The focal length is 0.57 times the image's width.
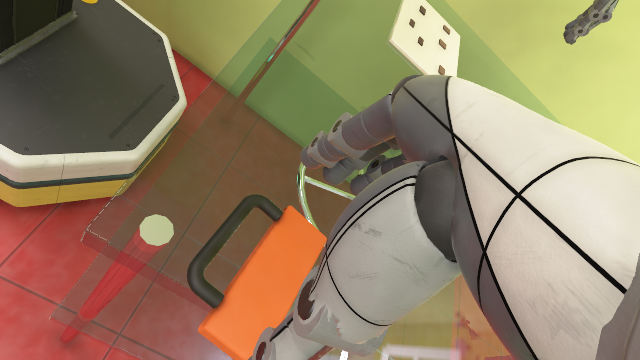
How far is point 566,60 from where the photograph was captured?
0.997 m

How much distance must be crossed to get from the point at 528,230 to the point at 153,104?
995mm

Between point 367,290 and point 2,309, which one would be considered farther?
point 2,309

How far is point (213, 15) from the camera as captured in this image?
3.960 feet

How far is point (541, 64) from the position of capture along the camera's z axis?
40.27 inches

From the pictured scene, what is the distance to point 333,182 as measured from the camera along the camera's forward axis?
0.227 metres

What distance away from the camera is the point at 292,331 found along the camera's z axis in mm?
124

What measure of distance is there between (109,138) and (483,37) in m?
0.976

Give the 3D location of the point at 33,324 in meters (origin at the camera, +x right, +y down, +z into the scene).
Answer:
(-0.631, 0.318, 0.823)

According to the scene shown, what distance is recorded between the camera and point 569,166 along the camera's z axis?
0.064 metres

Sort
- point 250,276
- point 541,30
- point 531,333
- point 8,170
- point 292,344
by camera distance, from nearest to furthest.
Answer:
point 531,333
point 292,344
point 250,276
point 8,170
point 541,30

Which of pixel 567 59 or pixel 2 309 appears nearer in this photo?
pixel 2 309

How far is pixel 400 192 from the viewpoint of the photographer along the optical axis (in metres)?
0.087

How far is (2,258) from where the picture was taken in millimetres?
839

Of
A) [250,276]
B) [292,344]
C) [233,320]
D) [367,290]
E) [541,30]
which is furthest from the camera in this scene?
[541,30]

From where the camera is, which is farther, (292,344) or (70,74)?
(70,74)

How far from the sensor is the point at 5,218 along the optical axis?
872 millimetres

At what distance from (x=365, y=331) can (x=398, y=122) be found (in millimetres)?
63

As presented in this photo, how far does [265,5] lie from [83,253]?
852 mm

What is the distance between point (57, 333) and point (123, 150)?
1.437 feet

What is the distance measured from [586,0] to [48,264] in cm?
142.0

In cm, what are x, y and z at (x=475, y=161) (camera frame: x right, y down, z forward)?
(3.2, -0.4, 7.7)

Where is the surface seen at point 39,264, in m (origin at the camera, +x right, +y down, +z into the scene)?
(-0.655, 0.197, 0.873)
